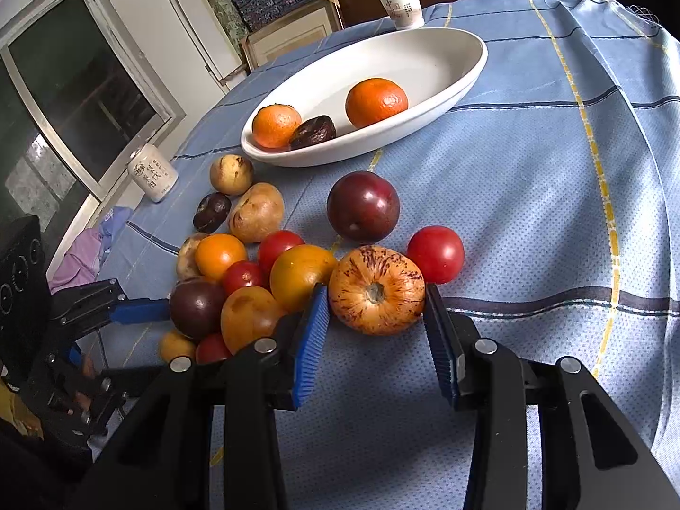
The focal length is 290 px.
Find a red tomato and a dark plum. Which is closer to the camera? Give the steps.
Red tomato: pixel (436, 253), depth ≈ 12.6 cm
Dark plum: pixel (363, 205), depth ≈ 14.8 cm
Depths: 12.6 < 14.8
Answer: red tomato
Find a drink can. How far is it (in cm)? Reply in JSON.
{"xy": [152, 174], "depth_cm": 35.0}
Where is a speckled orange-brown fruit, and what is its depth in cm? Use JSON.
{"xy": [377, 295], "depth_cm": 11.6}
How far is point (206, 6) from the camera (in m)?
1.11
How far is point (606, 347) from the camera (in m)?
0.08
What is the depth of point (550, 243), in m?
0.13
